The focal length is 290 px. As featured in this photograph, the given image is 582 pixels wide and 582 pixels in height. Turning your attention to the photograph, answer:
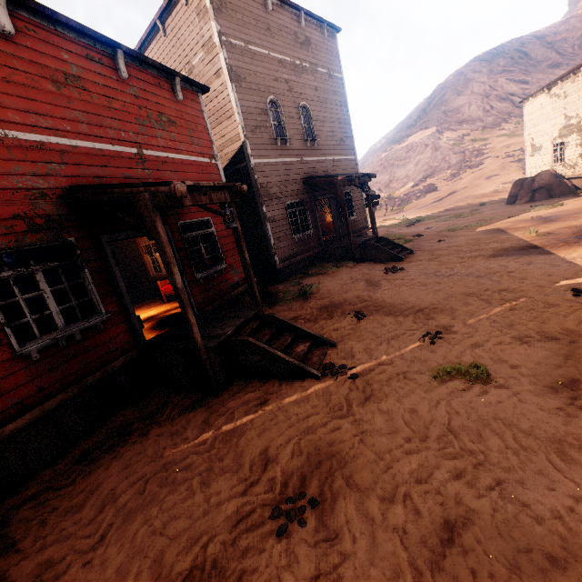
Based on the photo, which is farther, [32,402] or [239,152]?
[239,152]

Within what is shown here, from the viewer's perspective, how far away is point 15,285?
4352 mm

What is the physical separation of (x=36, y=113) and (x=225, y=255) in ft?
16.9

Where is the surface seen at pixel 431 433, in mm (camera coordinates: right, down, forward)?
(1622, 1643, 3359)

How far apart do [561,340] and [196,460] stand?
18.2 ft

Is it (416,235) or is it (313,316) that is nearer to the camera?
(313,316)

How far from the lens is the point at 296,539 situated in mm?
2621

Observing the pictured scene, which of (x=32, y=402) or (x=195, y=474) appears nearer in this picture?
(x=195, y=474)

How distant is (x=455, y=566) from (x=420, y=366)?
9.11 ft

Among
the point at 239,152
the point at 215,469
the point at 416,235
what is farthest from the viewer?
the point at 416,235

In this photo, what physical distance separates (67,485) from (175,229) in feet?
17.6

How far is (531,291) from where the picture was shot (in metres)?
6.31

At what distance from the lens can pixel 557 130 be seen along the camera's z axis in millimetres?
20016

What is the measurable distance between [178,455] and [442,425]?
11.3 ft

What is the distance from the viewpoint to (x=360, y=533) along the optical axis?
2.55 meters

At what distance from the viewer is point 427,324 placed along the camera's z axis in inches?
238

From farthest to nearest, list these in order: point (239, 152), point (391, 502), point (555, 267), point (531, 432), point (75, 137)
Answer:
1. point (239, 152)
2. point (555, 267)
3. point (75, 137)
4. point (531, 432)
5. point (391, 502)

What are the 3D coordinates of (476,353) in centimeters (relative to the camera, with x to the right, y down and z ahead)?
(294, 99, 462)

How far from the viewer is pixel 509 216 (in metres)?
15.8

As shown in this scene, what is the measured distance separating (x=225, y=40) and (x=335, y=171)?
701 cm

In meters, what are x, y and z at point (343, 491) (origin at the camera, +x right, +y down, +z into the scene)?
(0.53, 2.02, 2.94)

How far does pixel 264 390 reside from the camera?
5.03 metres

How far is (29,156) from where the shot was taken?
4672mm
